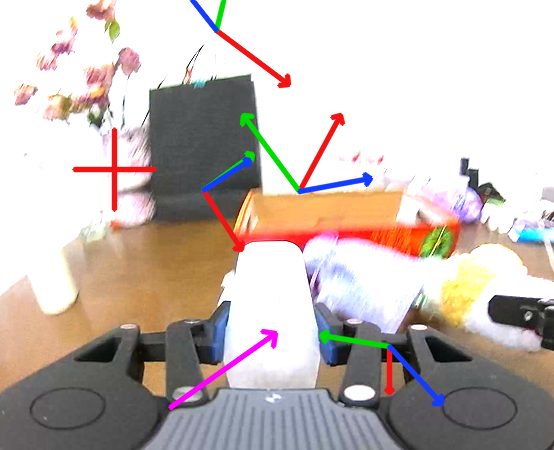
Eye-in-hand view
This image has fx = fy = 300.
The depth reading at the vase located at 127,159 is 61.3 centimetres.
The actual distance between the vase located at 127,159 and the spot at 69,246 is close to 24.5 centimetres.
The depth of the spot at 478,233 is 51.3 centimetres.
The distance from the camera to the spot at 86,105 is 53.5 centimetres.
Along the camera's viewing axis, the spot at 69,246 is 55.6 centimetres out.
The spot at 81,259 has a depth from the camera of 48.9 centimetres.
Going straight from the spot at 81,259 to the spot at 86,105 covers 34.8 centimetres.
